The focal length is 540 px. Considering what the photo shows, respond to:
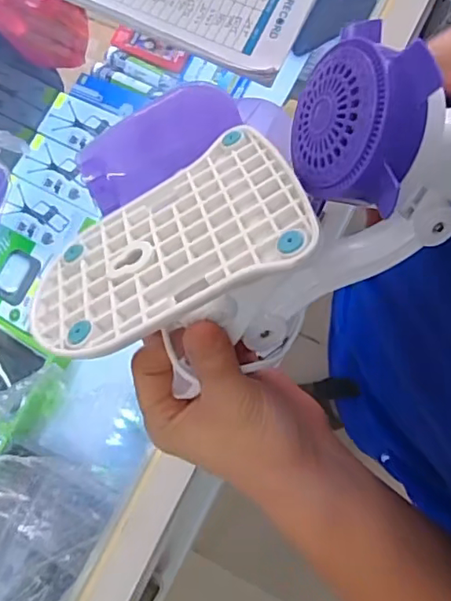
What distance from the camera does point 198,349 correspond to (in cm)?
25.1

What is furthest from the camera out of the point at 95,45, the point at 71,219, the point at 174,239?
the point at 95,45

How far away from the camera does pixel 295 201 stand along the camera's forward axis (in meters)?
0.23

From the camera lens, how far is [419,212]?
277 millimetres

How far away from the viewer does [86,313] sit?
25.7cm

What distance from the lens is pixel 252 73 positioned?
40.5 cm

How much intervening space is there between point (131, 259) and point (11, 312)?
19.24 inches

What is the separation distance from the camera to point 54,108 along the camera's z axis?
69.9cm

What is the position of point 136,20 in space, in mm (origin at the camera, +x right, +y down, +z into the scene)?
(-73, -234, 427)

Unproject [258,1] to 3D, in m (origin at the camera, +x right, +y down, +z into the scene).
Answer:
(0.028, -0.248, 0.414)

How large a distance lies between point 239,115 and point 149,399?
221 mm

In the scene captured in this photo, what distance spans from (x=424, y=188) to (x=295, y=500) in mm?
173

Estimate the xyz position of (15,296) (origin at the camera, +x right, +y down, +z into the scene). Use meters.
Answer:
(-0.255, -0.014, 0.708)

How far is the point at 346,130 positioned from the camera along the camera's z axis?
0.715ft

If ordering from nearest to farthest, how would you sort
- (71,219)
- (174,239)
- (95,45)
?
(174,239), (71,219), (95,45)

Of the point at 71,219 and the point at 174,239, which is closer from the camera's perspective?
the point at 174,239

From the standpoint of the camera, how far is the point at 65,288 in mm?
276

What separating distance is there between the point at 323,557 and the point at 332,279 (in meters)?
0.15

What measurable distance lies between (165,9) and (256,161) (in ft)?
0.80

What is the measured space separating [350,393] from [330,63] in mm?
368

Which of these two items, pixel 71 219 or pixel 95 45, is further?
pixel 95 45

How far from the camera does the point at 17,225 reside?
686 mm
